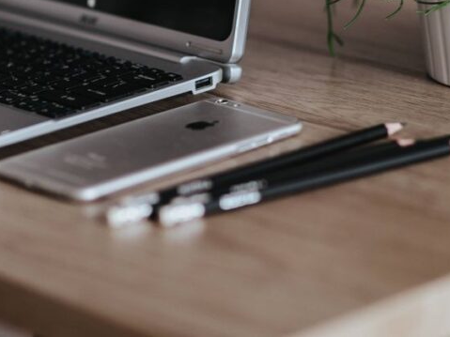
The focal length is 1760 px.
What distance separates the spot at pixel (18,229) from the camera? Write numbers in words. twenty-eight inches
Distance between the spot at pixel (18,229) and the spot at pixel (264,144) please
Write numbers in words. five inches
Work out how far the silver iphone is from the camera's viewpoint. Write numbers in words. thirty-one inches
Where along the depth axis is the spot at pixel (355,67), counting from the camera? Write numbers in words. thirty-six inches
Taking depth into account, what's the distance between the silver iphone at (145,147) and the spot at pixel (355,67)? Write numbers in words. seven inches
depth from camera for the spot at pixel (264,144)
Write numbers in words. thirty-one inches
